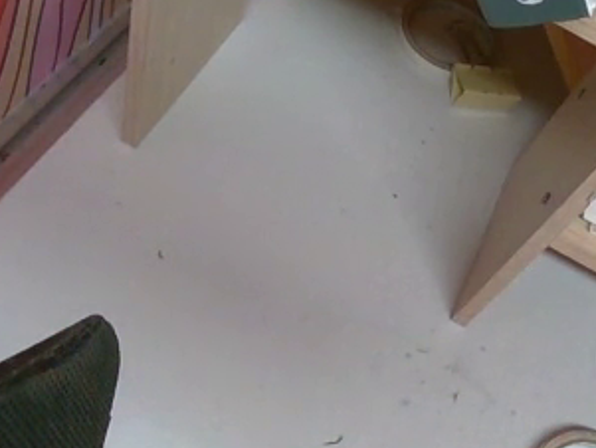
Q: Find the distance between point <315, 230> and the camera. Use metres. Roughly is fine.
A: ~0.53 metres.
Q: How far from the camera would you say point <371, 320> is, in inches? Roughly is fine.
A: ~20 inches.
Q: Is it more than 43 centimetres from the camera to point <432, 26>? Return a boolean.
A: True
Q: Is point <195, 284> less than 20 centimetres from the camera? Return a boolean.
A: False
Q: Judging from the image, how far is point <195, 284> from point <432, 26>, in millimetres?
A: ~314 millimetres.
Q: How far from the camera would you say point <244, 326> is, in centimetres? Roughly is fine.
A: ~48 centimetres.
